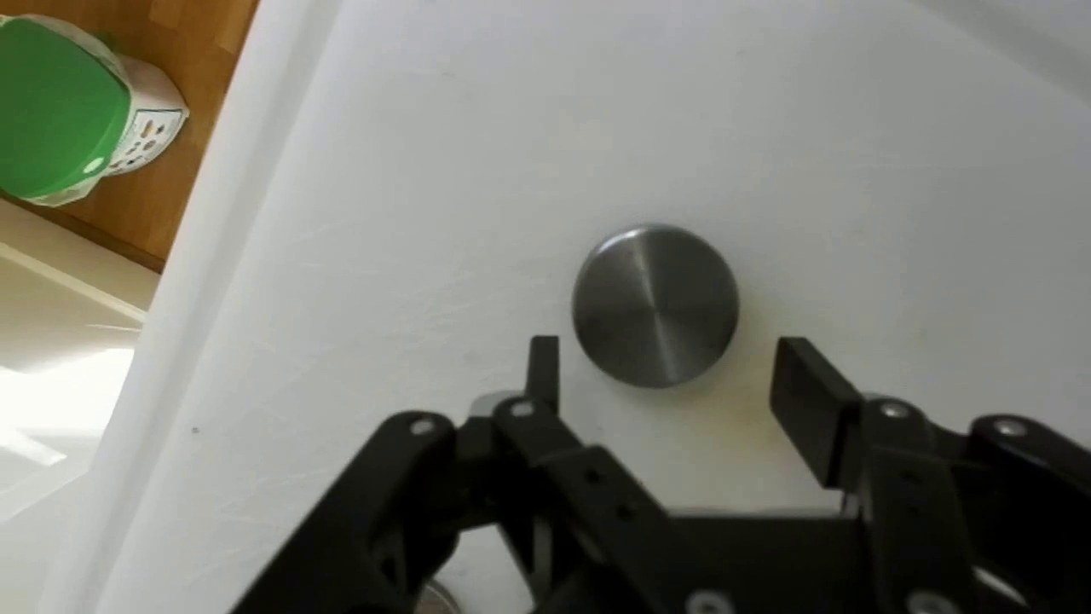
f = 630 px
The width across the lid-like metal disc near x=656, y=307 works out to 4 centimetres.
In camera coordinates, the lid-like metal disc near x=656, y=307 has a depth of 16 centimetres.
